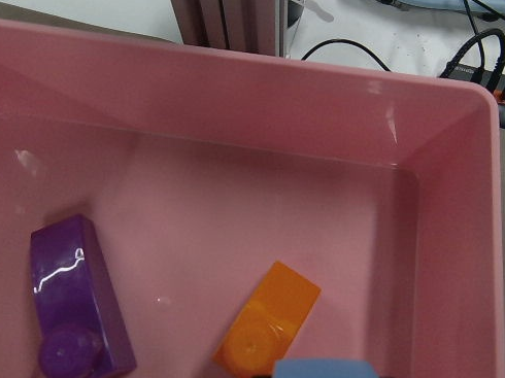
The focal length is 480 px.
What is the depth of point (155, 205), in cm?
31.2
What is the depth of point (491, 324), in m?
0.195
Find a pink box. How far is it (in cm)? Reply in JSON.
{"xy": [215, 165], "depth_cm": 32.4}
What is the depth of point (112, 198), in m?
0.313
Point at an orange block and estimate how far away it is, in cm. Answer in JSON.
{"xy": [266, 327], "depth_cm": 24.8}
